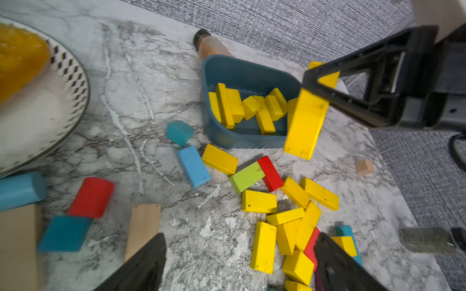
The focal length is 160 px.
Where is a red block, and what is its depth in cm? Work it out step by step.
Position in the image: (270, 172)
Endpoints: (260, 158), (277, 188)
Size in pixels = √((277 − 260)² + (188 − 158)²) = 34 px
Real size ≈ 5.8 cm
Depth = focal length × real size ÷ size in pixels = 160 × 5.8 ÷ 34 = 27.3 cm
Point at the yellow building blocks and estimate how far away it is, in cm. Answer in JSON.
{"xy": [228, 105], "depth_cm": 29.3}
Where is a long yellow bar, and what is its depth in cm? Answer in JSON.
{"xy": [306, 123], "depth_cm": 18.0}
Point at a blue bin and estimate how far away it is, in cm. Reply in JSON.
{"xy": [252, 72], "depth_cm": 34.1}
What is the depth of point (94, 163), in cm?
20.3
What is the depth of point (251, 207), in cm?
25.2
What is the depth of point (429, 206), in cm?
49.6
